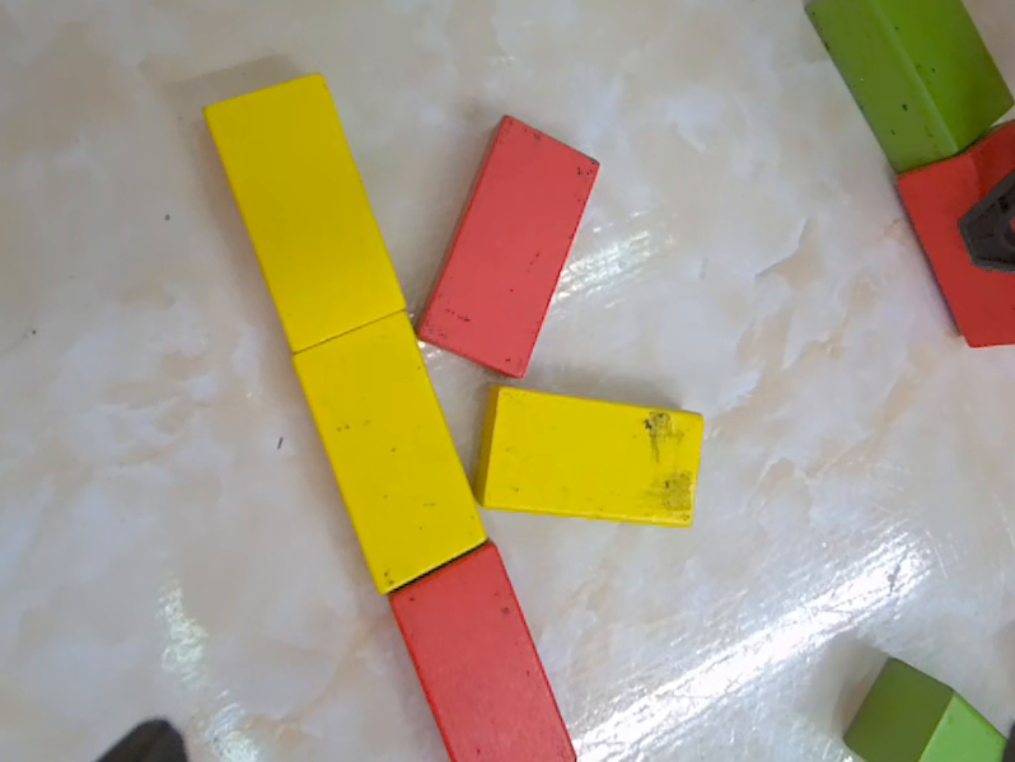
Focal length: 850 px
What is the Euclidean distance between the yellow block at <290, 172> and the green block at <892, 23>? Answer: 6.9 inches
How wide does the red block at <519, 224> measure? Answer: 1.2 inches
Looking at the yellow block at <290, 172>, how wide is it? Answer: 1.1 inches
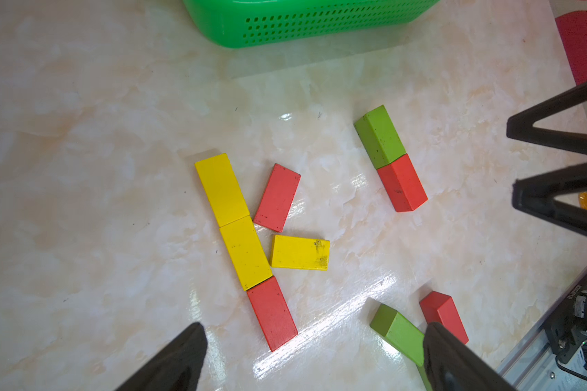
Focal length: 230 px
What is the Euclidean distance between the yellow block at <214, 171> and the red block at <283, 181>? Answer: 2.6 inches
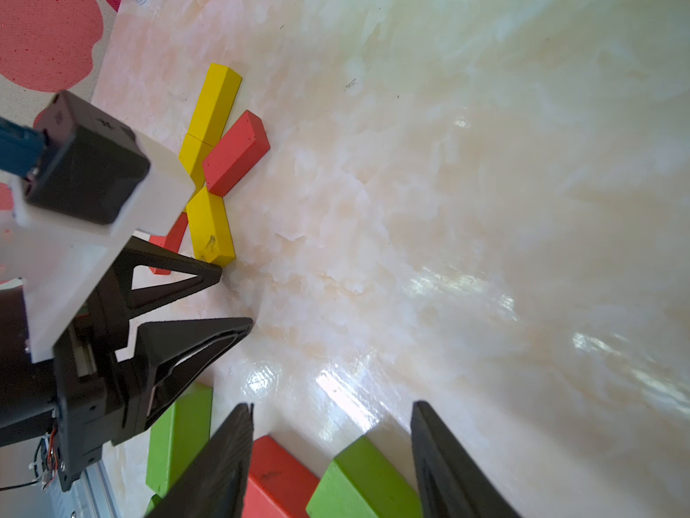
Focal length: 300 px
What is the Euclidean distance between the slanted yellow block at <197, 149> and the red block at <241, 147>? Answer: 2.4 inches
